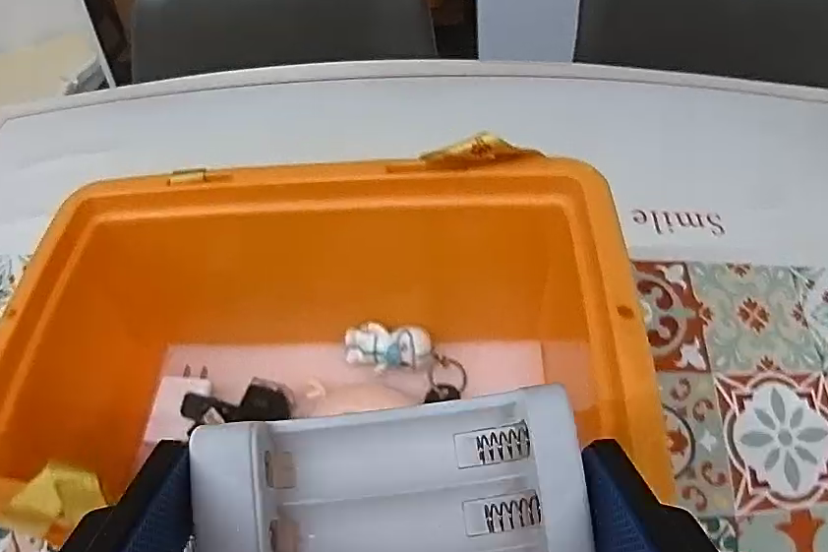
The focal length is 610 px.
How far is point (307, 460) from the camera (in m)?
0.114
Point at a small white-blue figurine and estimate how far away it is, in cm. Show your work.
Pixel: (388, 346)
Edge pixels: (343, 347), (432, 347)
Span in the image = 432 − 343 = 89 px
Physical span ≈ 5.5 cm
Depth = focal length × physical span ÷ span in the image = 610 × 5.5 ÷ 89 = 37.7 cm
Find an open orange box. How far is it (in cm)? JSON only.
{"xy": [320, 223], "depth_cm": 31.4}
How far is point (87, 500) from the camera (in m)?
0.187
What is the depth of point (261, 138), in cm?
58.4
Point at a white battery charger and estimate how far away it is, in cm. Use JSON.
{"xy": [393, 523], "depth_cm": 10.9}
